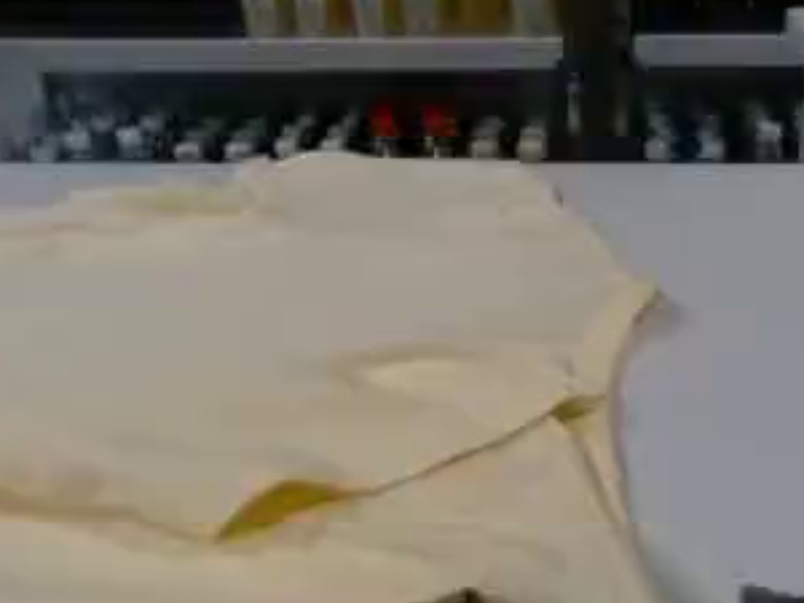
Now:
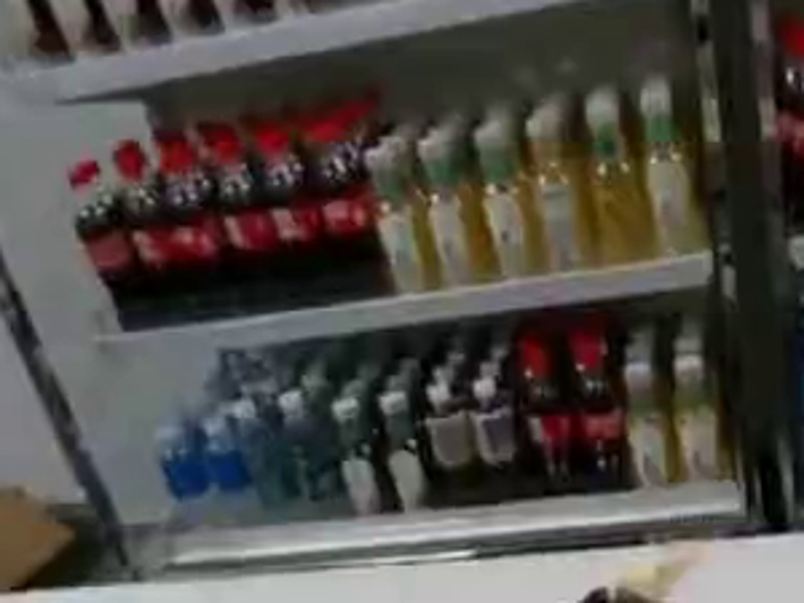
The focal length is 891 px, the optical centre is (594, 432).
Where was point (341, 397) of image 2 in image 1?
[183, 142]
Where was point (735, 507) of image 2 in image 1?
hidden
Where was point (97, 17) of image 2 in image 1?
out of view
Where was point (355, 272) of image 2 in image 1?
[204, 7]
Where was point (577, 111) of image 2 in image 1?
out of view
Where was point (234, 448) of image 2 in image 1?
hidden
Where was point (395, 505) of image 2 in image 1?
hidden
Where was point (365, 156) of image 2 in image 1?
out of view
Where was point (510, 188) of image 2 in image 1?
out of view
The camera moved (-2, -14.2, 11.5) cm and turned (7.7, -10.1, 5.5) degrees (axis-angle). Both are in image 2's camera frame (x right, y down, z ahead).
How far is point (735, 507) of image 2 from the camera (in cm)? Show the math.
Same point in image 1: hidden, so can't triangulate
Depth ≈ 120.7 cm
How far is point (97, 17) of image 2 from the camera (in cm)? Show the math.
Same point in image 1: out of view, so can't triangulate
Depth ≈ 113.3 cm
